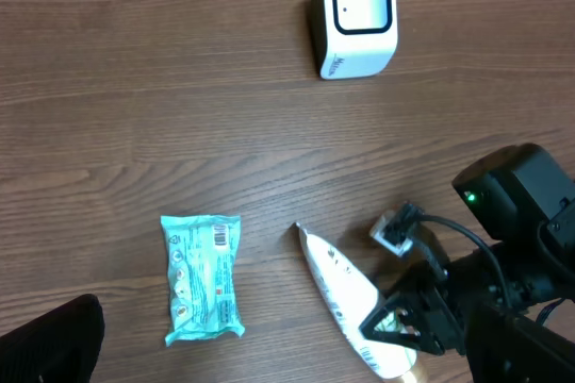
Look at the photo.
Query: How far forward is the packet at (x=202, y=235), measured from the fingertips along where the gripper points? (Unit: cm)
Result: 23.9 centimeters
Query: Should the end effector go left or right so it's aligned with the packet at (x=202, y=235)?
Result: left
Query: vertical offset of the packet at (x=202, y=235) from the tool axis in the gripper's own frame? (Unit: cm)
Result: down by 13.1 centimeters
